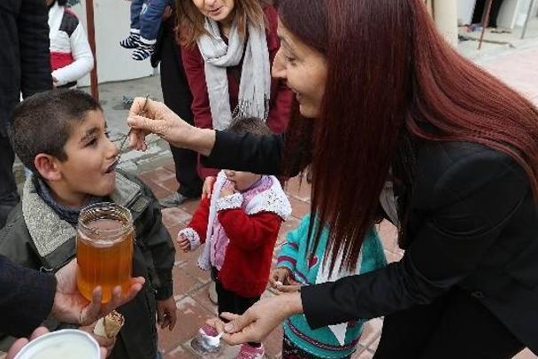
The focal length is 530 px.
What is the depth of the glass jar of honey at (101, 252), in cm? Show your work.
Opposite edges: (104, 202), (104, 303)
True span ≈ 27.4 cm
Apparent span = 303 − 202 = 101 px
Distance = focal length × true span ÷ apparent span = 530 × 27.4 ÷ 101 = 143.8 cm
